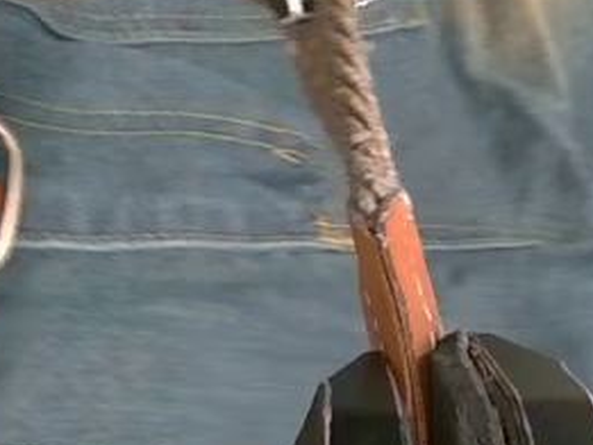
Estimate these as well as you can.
Prompt: What's the distance to the surface at (323, 21) from the camera position, in centimeters?
Response: The depth is 11.1 centimetres.

Prompt: What's the distance to the surface at (7, 380) from the camera position, in centimeters?
Response: The depth is 22.3 centimetres.

Prompt: What's the distance to the surface at (153, 443) from the camera position, in centimeters?
Response: The depth is 24.6 centimetres.

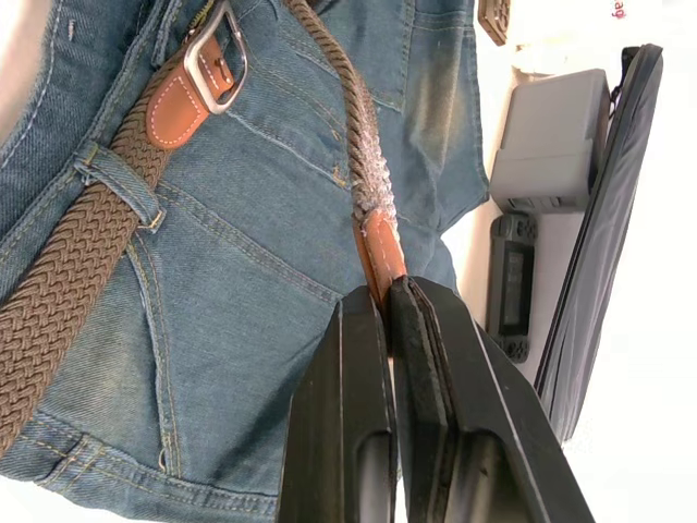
Prompt: What's the distance to the surface at (413, 191) from the camera position, in centimeters?
Response: The depth is 41.2 centimetres.

Prompt: What's the distance to the surface at (66, 83) from the camera position, in centimeters?
Response: The depth is 16.3 centimetres.

Prompt: What's the distance to the surface at (418, 116) from the camera position, in centimeters?
Response: The depth is 41.5 centimetres.

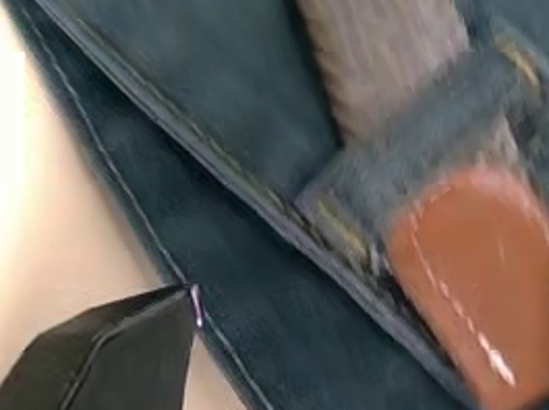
Prompt: What's the distance to the surface at (504, 342) from the camera position, in centimeters?
Response: The depth is 11.5 centimetres.

Prompt: What's the distance to the surface at (411, 152) from the camera position, in centimeters?
Response: The depth is 12.6 centimetres.

Prompt: What's the distance to the surface at (342, 251) from the camera position, in centimeters?
Response: The depth is 12.5 centimetres.

